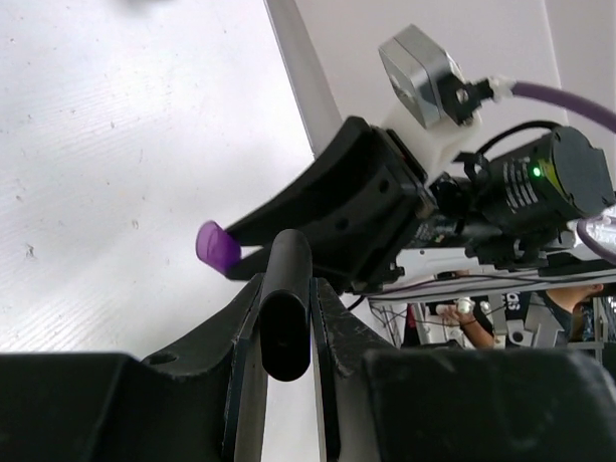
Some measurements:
Question: What distance is pixel [114, 10] from the camera at (centimeters)? Use a full sentence.
Answer: The camera's distance to pixel [114, 10] comes out to 34.6cm.

Question: Tell me the distance between pixel [382, 31] and pixel [132, 56]. Give it in centimeters. Use a full sentence.
Answer: A string stretched from pixel [382, 31] to pixel [132, 56] would measure 51.3cm.

Question: For this image, determine the depth of pixel [382, 31]. Give it in centimeters. Use a full sentence.
Answer: Pixel [382, 31] appears at a camera distance of 72.2cm.

